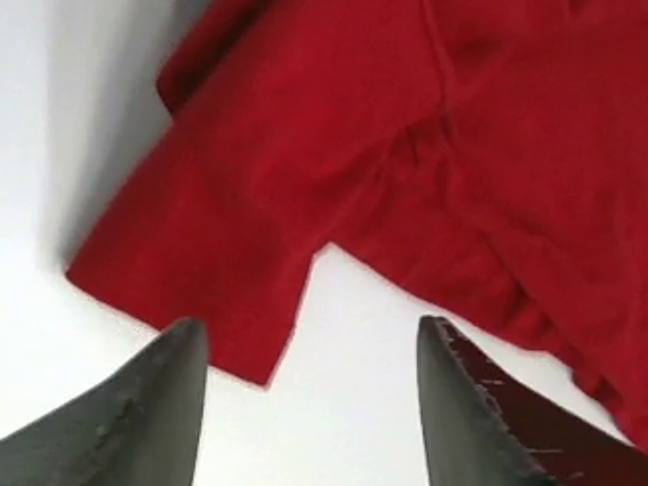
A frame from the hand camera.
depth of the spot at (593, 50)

Roughly 0.343 metres from the viewpoint.

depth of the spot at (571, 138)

Roughly 0.351 metres from the viewpoint.

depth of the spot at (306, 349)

Roughly 0.318 metres from the viewpoint.

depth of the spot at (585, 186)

Roughly 0.364 metres from the viewpoint.

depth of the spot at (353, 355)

Roughly 0.332 metres from the viewpoint.

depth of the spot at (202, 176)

Roughly 0.246 metres from the viewpoint.

